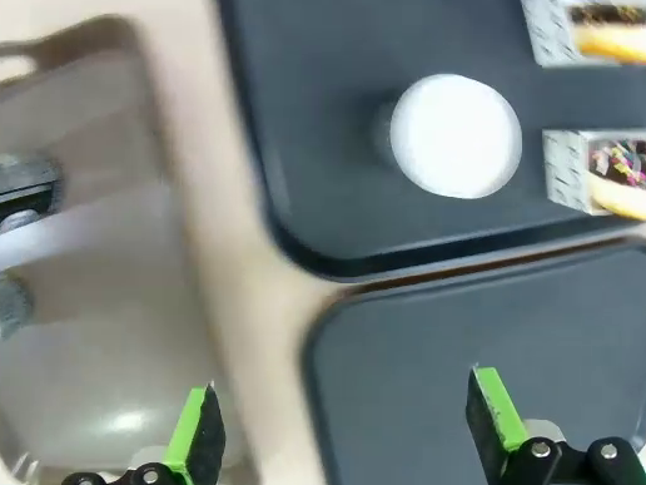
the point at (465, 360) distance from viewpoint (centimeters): 34.3
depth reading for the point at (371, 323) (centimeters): 33.3
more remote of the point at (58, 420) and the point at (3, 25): point at (58, 420)
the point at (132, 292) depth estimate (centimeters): 32.3
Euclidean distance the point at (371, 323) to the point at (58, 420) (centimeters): 30.7
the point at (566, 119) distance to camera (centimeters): 29.5
